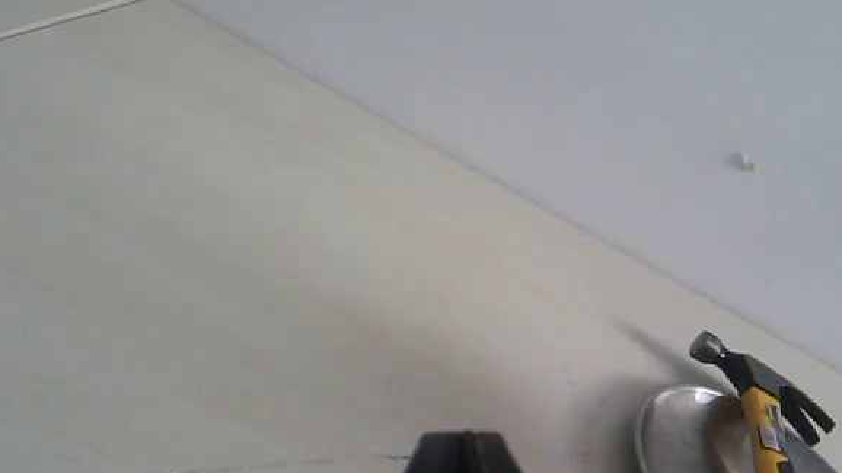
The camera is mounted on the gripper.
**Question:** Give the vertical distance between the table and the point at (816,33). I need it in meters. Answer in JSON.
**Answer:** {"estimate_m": 0.230}

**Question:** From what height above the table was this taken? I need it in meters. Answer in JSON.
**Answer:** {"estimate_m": 0.262}

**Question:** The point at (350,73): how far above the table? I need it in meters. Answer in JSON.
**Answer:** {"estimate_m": 0.022}

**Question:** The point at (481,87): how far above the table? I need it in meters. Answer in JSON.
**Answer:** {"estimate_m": 0.070}

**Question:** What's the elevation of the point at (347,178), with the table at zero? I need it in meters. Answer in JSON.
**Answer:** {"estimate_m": 0.000}

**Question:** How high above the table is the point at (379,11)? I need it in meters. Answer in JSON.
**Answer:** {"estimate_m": 0.084}

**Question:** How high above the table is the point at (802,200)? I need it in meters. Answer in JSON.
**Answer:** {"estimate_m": 0.120}

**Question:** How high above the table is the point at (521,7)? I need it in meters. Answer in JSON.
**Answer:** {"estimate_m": 0.143}

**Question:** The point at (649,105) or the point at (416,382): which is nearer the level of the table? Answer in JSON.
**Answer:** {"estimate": "point at (416,382)"}

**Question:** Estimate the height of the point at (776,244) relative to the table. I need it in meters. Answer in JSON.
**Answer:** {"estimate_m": 0.077}

